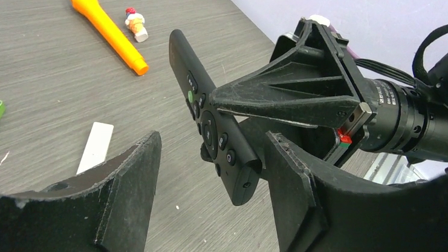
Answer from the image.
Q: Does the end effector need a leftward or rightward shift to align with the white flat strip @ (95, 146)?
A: left
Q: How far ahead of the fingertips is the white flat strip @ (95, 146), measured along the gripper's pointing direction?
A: 11.6 cm
